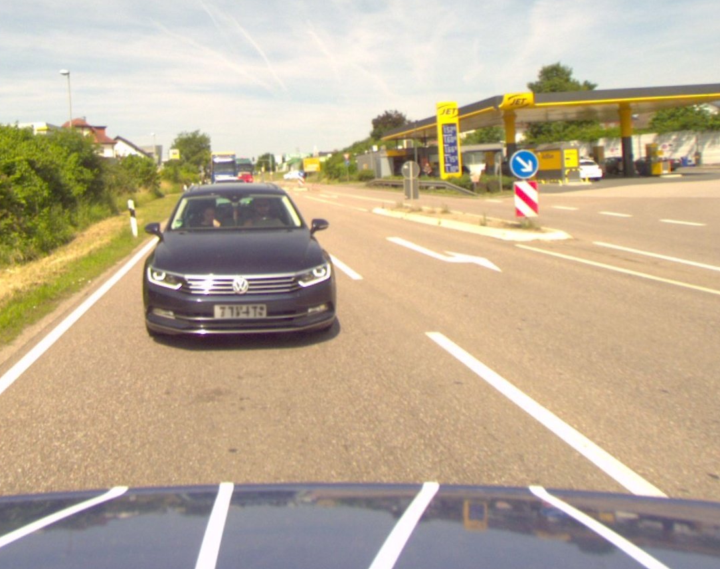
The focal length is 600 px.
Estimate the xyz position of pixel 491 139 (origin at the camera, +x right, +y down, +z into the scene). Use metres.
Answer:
(15.22, -18.13, 78.11)

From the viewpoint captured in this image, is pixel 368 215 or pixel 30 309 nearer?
pixel 30 309

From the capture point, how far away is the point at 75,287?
8630 millimetres

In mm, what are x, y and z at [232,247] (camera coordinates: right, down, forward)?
(-1371, -369, 6175)

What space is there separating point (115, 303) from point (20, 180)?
8.07 meters

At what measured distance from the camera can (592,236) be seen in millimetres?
15317

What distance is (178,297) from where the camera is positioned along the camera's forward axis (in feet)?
16.8

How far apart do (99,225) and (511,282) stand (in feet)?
54.8

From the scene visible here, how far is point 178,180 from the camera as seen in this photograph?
2373 inches

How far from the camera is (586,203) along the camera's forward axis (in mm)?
26457

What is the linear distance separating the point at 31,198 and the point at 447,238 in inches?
424

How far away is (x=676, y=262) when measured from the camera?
444 inches

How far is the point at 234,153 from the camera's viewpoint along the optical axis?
202 feet

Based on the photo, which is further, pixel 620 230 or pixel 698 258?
pixel 620 230

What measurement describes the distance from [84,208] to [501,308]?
17.0m

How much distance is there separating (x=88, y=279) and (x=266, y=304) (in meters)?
5.39

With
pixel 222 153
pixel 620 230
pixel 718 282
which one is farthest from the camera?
pixel 222 153

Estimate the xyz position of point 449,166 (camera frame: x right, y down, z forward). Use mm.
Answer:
(5641, -8274, 43313)

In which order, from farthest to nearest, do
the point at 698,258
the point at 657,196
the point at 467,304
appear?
the point at 657,196 > the point at 698,258 > the point at 467,304

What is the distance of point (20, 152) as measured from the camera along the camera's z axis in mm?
16353

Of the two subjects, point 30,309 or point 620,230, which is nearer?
point 30,309

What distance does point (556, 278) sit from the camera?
9.74 metres

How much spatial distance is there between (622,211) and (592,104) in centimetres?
2321
